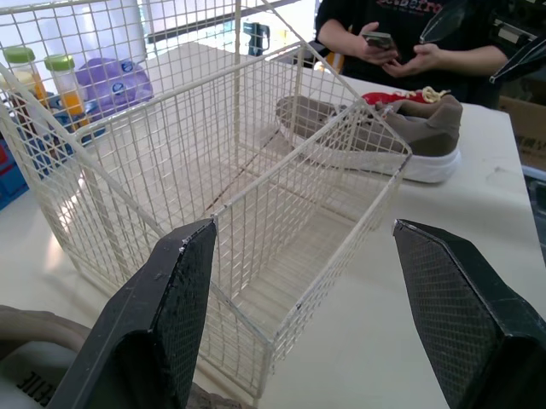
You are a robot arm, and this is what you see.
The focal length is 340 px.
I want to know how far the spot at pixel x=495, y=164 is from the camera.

0.532 m

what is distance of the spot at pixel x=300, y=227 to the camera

0.380 m

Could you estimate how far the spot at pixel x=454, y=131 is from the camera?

0.451 m

